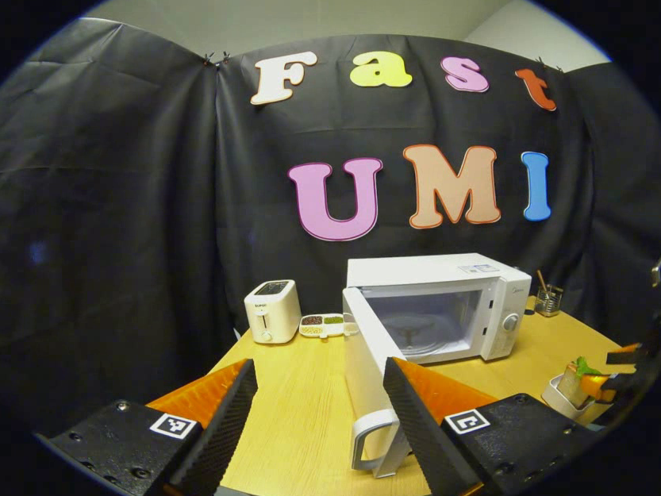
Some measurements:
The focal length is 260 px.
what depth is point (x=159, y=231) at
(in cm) 61.9
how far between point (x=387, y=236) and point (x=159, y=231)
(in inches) 27.9
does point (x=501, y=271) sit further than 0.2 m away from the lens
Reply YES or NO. YES.
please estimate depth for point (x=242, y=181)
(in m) 0.828
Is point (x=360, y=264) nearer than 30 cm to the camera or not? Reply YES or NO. NO.
